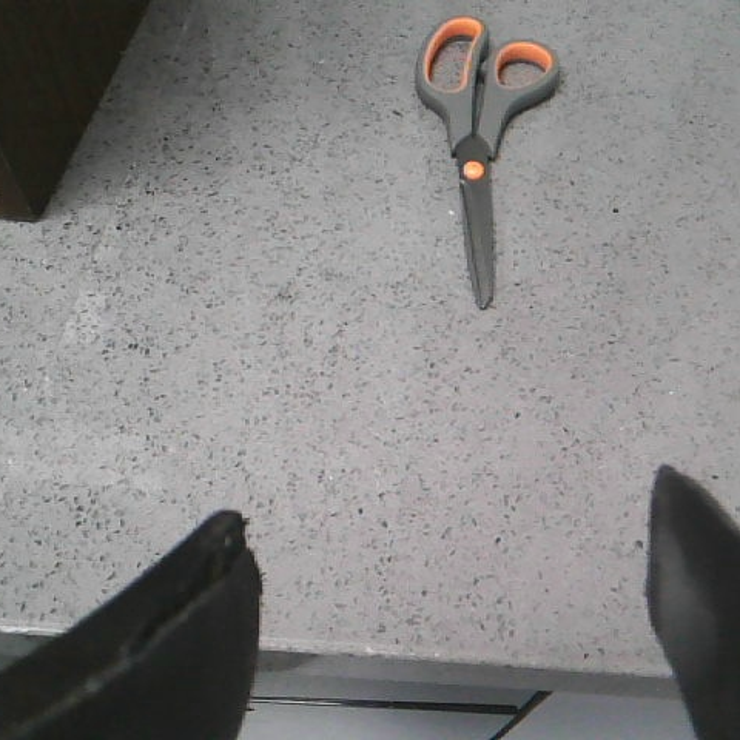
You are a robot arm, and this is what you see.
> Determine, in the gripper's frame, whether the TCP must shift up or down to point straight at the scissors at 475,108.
up
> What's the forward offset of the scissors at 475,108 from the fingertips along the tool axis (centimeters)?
32.5
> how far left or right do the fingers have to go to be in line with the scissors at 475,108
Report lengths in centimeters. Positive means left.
-1.2
